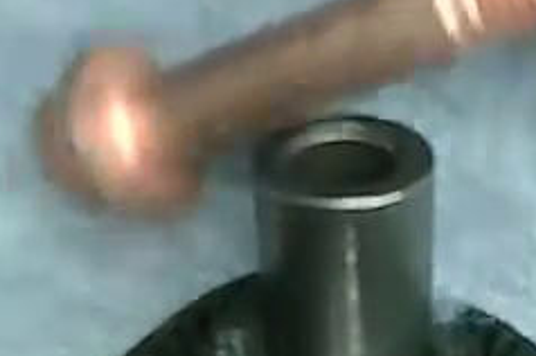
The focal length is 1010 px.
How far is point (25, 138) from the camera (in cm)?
12.0
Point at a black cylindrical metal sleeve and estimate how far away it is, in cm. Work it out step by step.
Position in the image: (356, 255)
Endpoints: (263, 292), (430, 290)
Size in pixels = √((430 − 263)² + (292 − 290)²) = 167 px
Physical size ≈ 1.8 cm
Distance = focal length × physical size ÷ size in pixels = 1010 × 1.8 ÷ 167 = 10.9 cm
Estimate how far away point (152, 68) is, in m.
0.114
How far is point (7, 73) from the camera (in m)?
0.116
